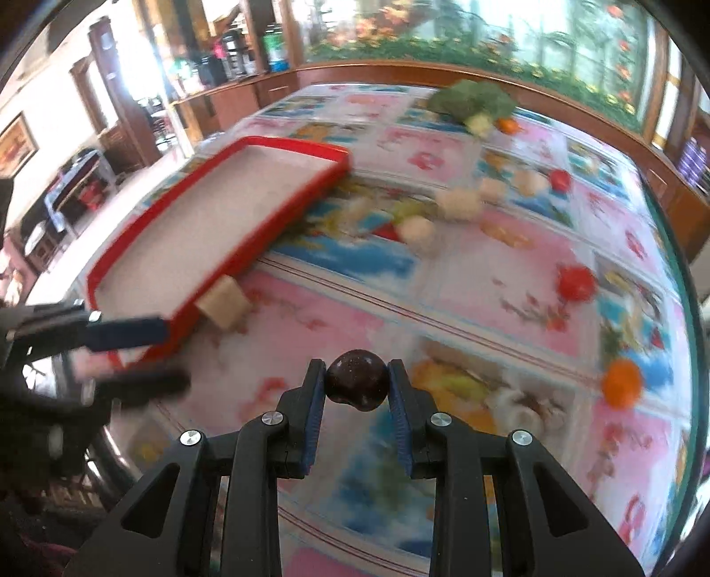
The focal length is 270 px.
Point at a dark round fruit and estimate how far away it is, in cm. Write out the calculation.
Pixel: (358, 377)
Edges: (349, 404), (367, 351)
Size in the image = √((367 − 349)² + (404 − 351)²) = 56 px
Actual size ≈ 2.4 cm
Distance = focal length × actual size ÷ size in the image = 270 × 2.4 ÷ 56 = 11.6 cm
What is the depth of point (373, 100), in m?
0.420
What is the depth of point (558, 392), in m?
0.132
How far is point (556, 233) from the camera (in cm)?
20.4
